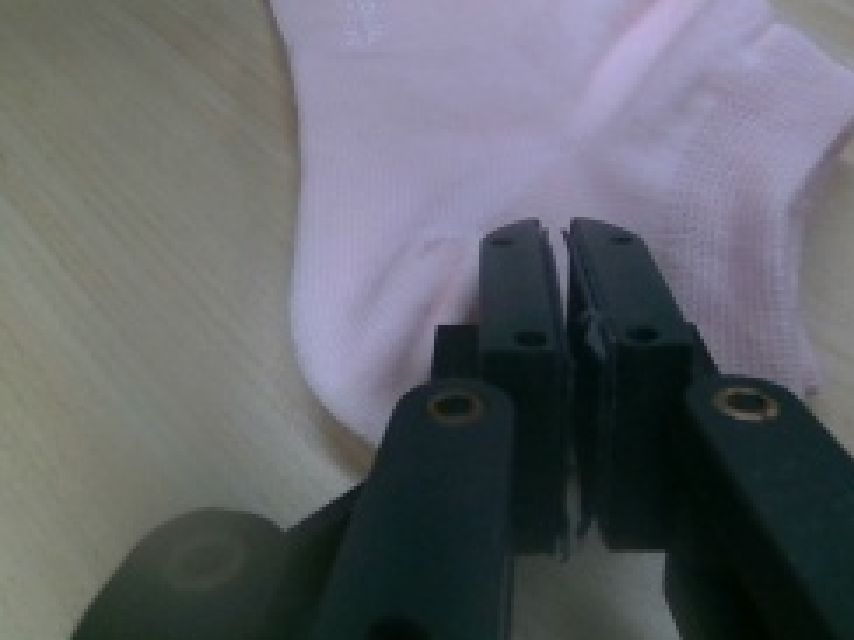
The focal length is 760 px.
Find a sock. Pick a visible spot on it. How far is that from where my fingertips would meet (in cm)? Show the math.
Where the fingertips would meet: at (549, 285), depth ~ 11.2 cm
Sock: at (530, 85), depth ~ 12.6 cm
Ahead = object depth - fingertip depth = 12.6 - 11.2 = 1.4 cm
Right of the fingertips ~ -0.2 cm
Down from the fingertips ~ -3.2 cm
Distance = sqrt(ahead**2 + right**2 + down**2) = sqrt(1.4**2 + (-0.2)**2 + (-3.2)**2) = 3.5 cm
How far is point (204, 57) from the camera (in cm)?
14.8
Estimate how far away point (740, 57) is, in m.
0.114
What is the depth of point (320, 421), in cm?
10.1
